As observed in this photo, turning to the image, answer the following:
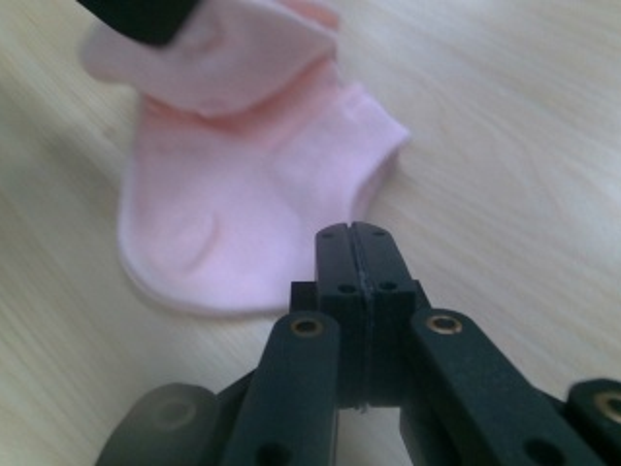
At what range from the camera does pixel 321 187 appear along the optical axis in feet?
0.41

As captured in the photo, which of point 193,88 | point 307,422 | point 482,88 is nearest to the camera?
point 307,422

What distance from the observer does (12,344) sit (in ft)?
0.40

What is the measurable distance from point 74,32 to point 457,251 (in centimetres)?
19.9

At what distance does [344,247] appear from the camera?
0.09 meters

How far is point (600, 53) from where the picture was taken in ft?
0.62

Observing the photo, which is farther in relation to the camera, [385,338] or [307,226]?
[307,226]

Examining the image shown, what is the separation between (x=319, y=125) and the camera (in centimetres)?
14.4

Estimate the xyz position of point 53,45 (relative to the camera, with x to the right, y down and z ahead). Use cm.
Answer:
(-11.9, -8.6, 19.3)

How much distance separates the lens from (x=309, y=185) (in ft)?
0.42

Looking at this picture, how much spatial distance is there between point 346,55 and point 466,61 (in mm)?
54

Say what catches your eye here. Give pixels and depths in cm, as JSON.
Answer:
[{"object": "pink sock", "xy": [241, 208], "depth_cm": 12.5}]

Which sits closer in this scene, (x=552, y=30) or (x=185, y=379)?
(x=185, y=379)

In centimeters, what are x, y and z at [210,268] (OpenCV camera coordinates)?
(-2.7, 1.0, 11.5)

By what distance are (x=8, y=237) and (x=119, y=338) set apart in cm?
5.6

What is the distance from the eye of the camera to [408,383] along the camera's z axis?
0.245ft

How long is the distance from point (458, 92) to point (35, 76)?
0.18m

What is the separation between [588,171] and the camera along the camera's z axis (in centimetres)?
15.4
